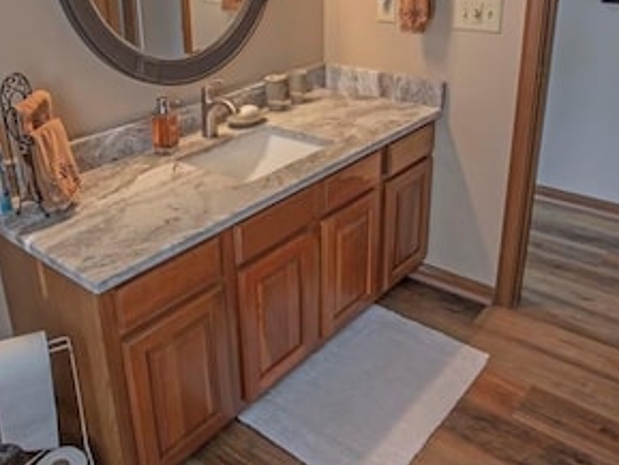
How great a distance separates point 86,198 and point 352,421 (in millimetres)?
1090

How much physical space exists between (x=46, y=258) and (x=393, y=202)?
131 cm

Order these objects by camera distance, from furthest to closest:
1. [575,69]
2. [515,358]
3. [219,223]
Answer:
[575,69], [515,358], [219,223]

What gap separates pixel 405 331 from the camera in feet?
8.23

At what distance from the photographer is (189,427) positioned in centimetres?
185

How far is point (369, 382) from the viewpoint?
2257mm

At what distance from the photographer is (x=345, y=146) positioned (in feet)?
6.80

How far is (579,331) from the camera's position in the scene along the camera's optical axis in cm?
253

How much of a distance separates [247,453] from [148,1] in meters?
1.44

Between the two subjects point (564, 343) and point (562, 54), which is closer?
point (564, 343)

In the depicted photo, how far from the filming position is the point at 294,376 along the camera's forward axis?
89.8 inches

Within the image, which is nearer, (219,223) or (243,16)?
(219,223)

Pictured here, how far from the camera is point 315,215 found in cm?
200

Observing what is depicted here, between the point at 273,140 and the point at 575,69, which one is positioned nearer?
the point at 273,140

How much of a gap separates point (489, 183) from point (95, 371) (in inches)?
63.5

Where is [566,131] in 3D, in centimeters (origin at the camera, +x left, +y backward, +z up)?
(-137, -336, 55)

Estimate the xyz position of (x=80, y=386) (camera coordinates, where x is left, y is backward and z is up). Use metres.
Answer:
(0.60, -1.68, -0.39)

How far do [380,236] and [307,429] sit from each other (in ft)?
2.41

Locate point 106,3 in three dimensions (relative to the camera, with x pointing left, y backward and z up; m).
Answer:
(0.61, -1.78, 0.69)

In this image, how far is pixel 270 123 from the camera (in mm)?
2275

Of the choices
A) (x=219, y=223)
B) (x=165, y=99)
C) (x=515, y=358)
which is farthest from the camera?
(x=515, y=358)

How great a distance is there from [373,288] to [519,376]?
1.93 ft

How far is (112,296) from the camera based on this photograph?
1469 mm
